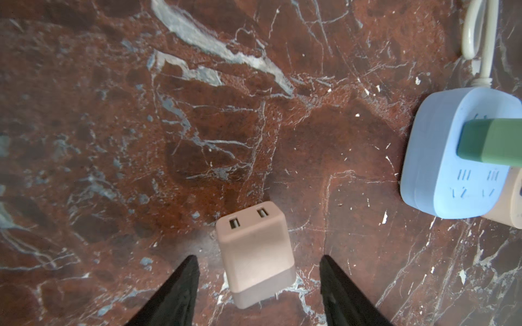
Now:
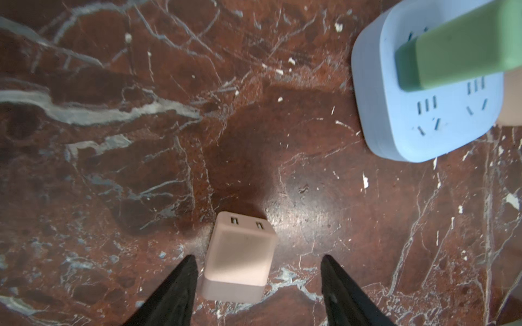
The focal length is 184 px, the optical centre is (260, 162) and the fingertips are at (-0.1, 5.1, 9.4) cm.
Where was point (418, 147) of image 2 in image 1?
[447, 205]
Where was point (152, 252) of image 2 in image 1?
[187, 208]
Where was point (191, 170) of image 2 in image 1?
[261, 141]
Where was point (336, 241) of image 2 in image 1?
[345, 263]
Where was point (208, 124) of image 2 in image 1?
[296, 105]
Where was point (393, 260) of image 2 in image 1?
[376, 296]
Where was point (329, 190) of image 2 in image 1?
[358, 213]
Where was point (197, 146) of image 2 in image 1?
[277, 121]
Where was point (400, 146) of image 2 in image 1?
[436, 198]
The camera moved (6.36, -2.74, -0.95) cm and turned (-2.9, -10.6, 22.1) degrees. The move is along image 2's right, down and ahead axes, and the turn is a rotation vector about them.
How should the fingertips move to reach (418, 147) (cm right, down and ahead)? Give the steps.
Same point in image 1: (447, 205)
Lens distortion: small
Without the rotation = (447, 205) rotated by (2.9, 10.6, -22.1) degrees = (534, 106)
Disparity in x = 534 − 418 = 116 px
Pixels from centre = 534 − 260 = 274 px
Depth = (focal length × move right − pixels from centre × move ahead) ÷ disparity = (184 × 6.36 − 274 × (-0.95)) ÷ 116 = (1170.24 − (-260.3)) ÷ 116 = 1430.54 ÷ 116 = 12.3 cm
Right of the camera ≈ 10.7 cm
Down from the camera ≈ -0.9 cm
From the fingertips = (right, down, depth) − fingertips = (10.7, -0.9, 12.3) − (-0.1, 5.1, 9.4) = (10.8, -6.0, 2.9) cm
If I closed now, would that point be between the fingertips? no
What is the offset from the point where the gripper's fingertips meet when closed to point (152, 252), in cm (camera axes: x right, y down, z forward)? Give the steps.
Same point in image 1: (187, 208)
Lens distortion: small
Without the rotation = (187, 208) rotated by (2.9, 10.6, -22.1) degrees = (243, 213)
Disparity in x = 243 − 152 = 91 px
Pixels from centre = 243 − 260 = -17 px
Depth = (focal length × move right − pixels from centre × move ahead) ÷ disparity = (184 × 6.36 − (-17) × (-0.95)) ÷ 91 = (1170.24 − 16.15) ÷ 91 = 1154.09 ÷ 91 = 12.7 cm
Right of the camera ≈ -7.5 cm
Down from the camera ≈ 5.8 cm
From the fingertips = (right, down, depth) − fingertips = (-7.5, 5.8, 12.7) − (-0.1, 5.1, 9.4) = (-7.4, 0.7, 3.3) cm
If I closed now, would that point be between the fingertips? no
